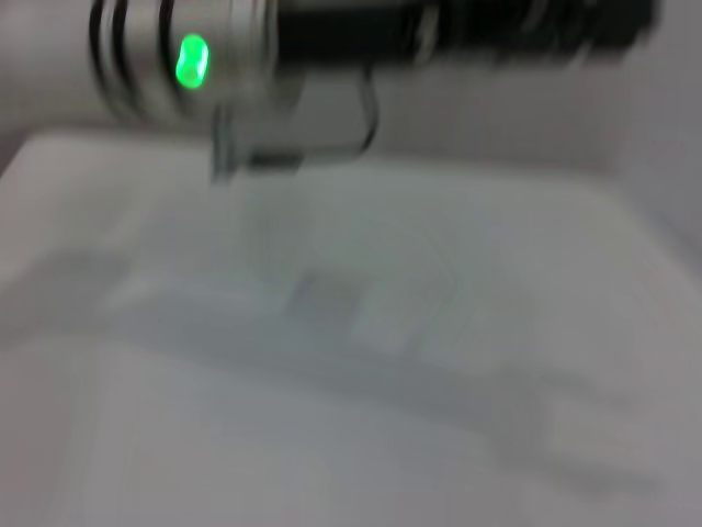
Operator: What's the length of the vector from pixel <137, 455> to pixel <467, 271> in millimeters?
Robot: 281 millimeters
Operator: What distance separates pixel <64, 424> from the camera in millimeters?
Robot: 332 millimeters
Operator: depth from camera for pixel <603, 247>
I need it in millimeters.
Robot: 582 millimeters
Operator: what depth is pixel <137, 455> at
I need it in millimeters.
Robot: 324 millimeters
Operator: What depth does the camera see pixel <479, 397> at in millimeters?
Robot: 392 millimeters
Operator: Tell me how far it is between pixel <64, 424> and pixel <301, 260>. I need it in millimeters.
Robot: 205 millimeters
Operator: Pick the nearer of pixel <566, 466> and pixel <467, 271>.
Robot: pixel <566, 466>
